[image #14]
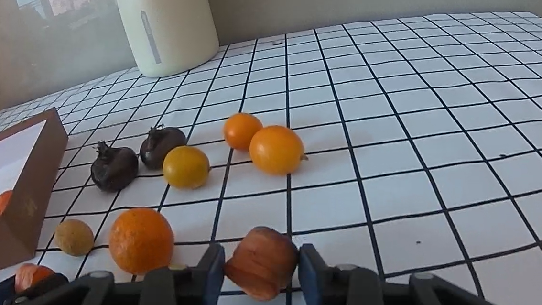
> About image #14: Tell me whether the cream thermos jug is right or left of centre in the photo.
left
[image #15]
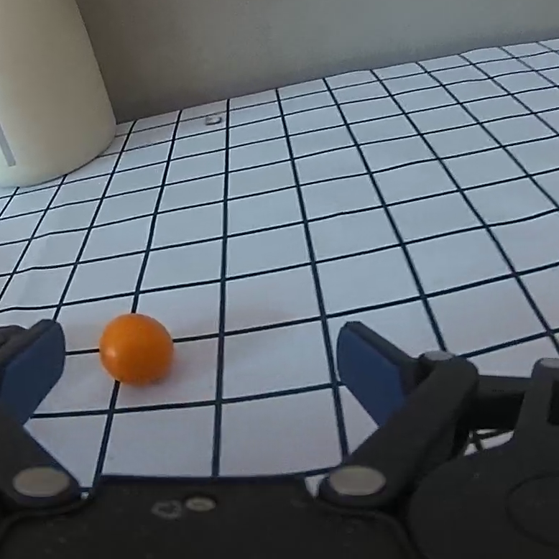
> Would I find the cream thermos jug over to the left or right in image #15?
left
